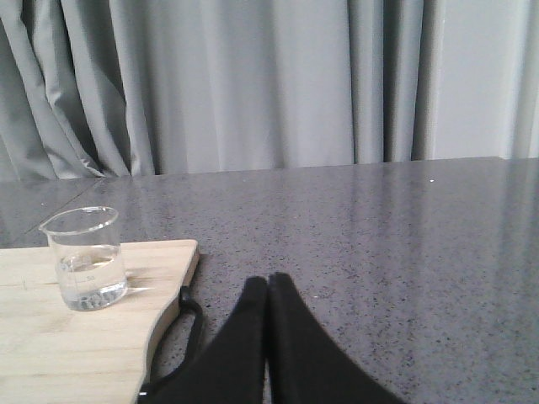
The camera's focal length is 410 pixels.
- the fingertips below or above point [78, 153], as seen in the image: below
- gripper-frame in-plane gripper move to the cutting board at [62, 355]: 122 mm to the left / 104 mm down
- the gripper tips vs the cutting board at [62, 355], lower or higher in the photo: higher
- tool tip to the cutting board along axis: 98 mm
